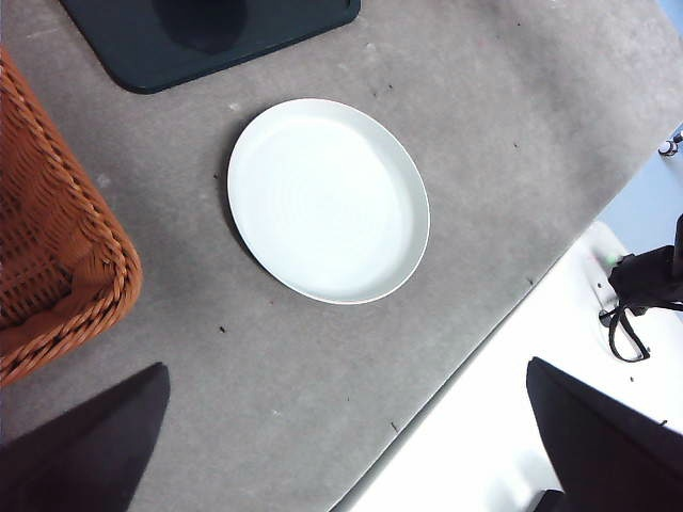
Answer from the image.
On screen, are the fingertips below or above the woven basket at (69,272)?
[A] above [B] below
[B]
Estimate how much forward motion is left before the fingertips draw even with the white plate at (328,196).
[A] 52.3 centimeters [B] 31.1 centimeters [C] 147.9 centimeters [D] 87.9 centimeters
[B]
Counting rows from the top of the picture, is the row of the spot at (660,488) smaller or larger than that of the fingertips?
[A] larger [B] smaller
[A]
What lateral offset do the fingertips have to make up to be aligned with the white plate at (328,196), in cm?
Left 2.0 centimeters
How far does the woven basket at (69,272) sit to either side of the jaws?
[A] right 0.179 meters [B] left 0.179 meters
[B]
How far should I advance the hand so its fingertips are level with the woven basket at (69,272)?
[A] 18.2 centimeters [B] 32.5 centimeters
[A]
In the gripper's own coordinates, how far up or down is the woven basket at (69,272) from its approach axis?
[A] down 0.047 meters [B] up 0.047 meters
[A]
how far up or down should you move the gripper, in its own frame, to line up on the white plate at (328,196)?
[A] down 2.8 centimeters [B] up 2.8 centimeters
[A]
